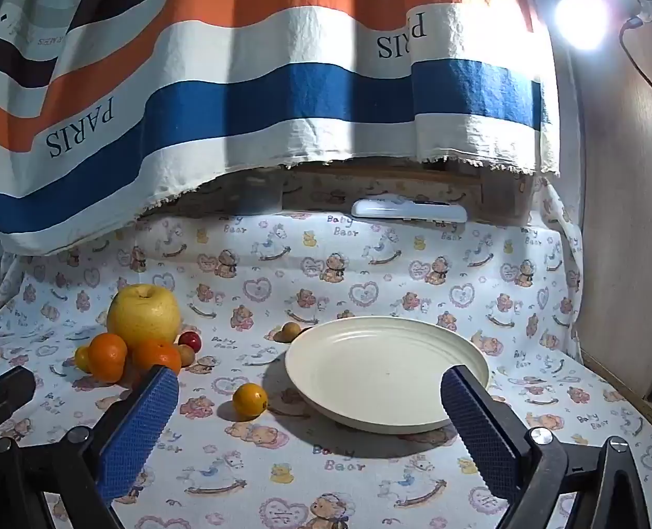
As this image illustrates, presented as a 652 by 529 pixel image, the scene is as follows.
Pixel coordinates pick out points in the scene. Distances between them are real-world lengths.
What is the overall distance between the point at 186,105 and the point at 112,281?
28.0 centimetres

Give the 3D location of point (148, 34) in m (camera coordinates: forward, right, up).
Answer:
(0.254, -0.199, 0.270)

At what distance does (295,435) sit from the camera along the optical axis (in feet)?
0.711

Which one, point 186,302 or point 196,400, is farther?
point 186,302

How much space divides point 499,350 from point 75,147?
2.021 feet

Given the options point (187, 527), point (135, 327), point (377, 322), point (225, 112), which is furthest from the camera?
point (377, 322)

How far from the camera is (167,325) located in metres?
0.304

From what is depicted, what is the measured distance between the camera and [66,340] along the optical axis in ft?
1.019

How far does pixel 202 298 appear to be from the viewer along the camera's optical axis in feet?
1.290

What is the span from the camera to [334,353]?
1.078 feet

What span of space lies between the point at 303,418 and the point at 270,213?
0.251m

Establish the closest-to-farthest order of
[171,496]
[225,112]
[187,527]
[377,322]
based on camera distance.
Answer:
[187,527], [171,496], [225,112], [377,322]

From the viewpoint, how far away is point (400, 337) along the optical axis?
35.5 cm

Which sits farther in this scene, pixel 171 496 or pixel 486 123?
pixel 486 123

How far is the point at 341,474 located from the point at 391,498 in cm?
3.9

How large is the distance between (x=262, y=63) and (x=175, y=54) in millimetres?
96

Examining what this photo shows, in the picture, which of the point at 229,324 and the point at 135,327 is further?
the point at 229,324

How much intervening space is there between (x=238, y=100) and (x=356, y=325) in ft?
0.955

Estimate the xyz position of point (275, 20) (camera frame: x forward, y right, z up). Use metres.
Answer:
(0.271, -0.051, 0.268)

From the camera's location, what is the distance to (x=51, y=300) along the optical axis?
373 mm

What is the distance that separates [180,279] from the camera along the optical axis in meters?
0.387

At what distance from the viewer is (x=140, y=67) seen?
0.268 m

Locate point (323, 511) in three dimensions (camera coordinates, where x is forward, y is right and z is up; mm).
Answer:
(148, 0, -147)
